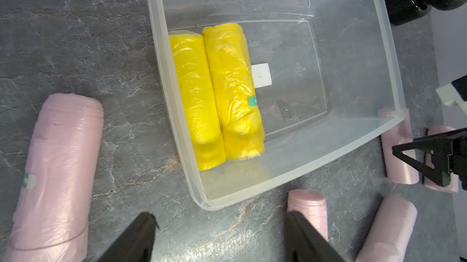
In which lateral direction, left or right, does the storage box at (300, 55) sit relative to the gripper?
Right
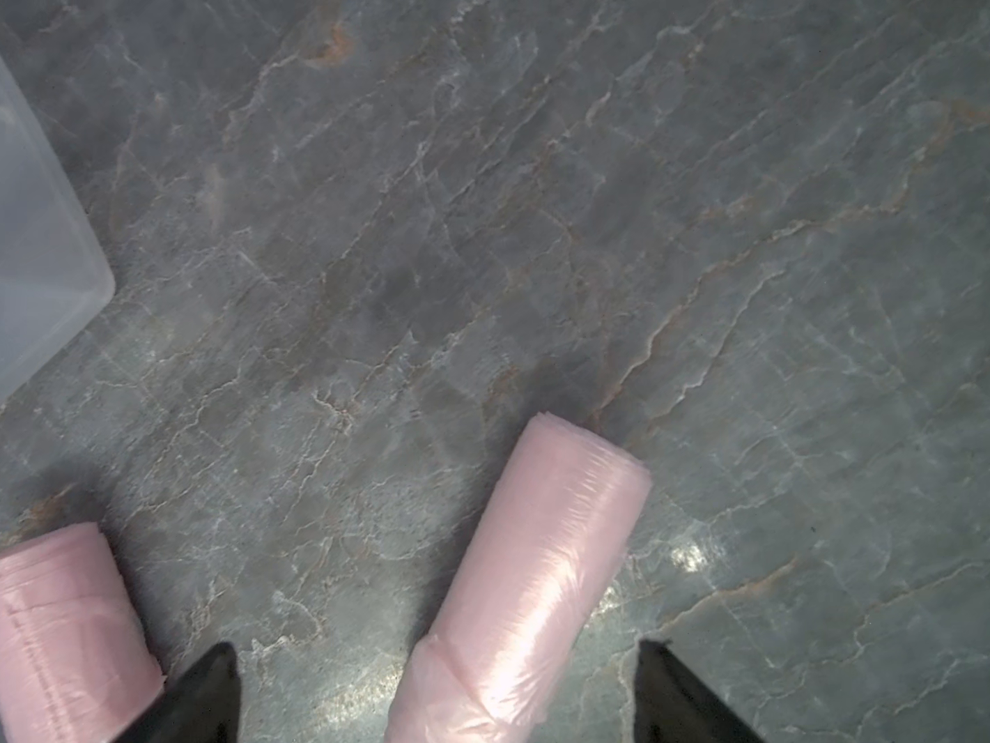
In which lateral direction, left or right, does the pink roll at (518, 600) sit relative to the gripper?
Right
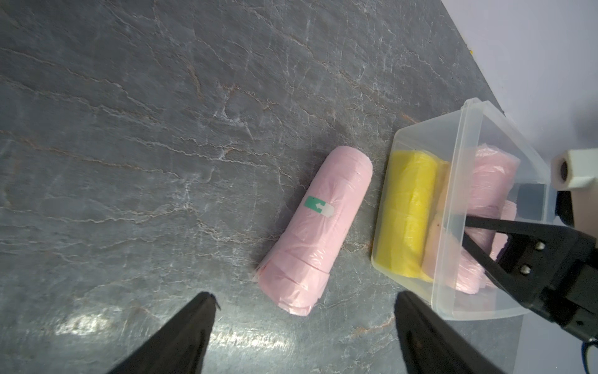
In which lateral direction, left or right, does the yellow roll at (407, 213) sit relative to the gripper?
Right
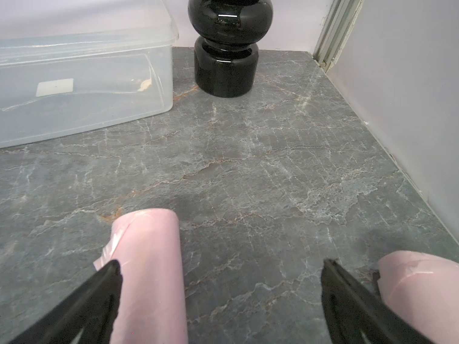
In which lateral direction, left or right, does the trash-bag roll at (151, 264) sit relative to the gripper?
Left
